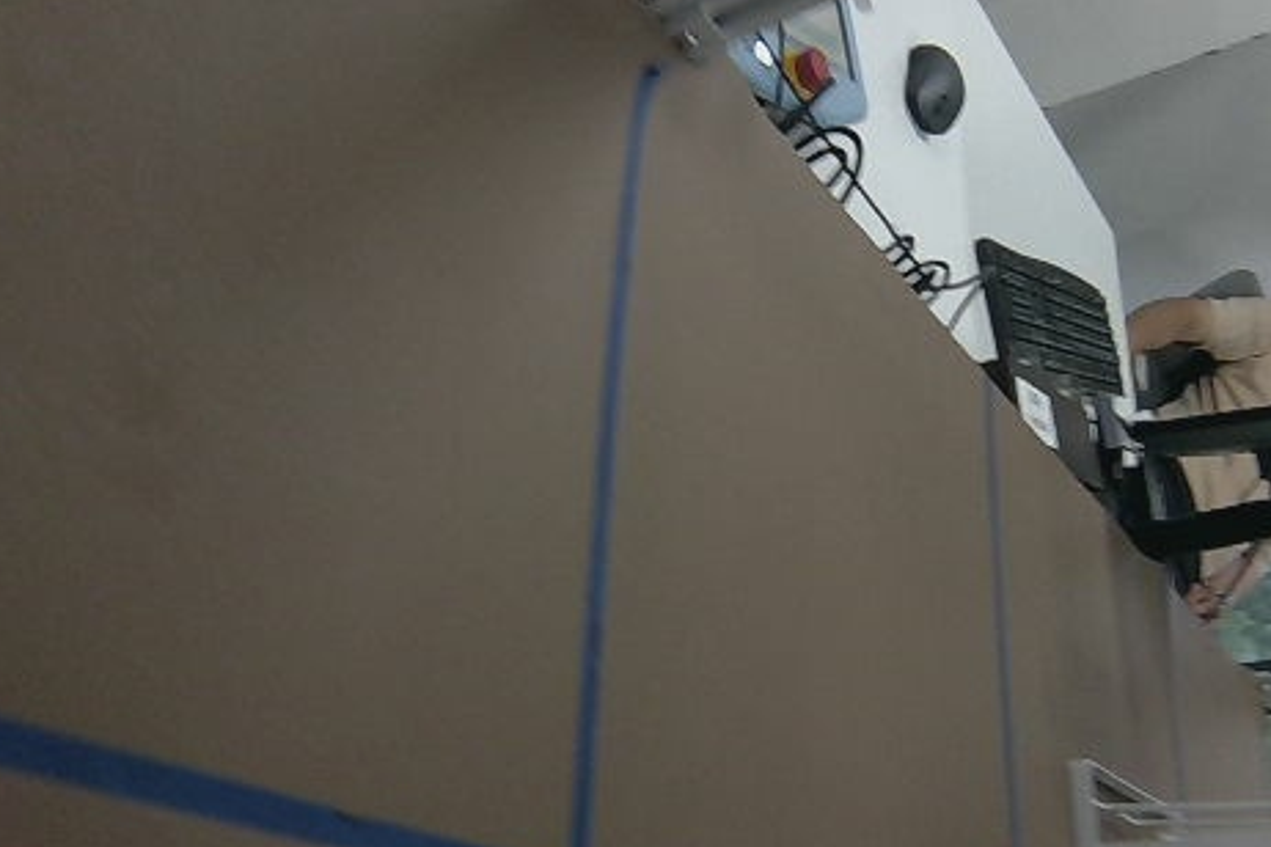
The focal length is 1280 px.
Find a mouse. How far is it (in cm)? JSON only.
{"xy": [936, 81], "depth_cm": 120.1}
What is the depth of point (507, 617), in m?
0.419
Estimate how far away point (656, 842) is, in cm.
46.1
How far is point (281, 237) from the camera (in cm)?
37.0
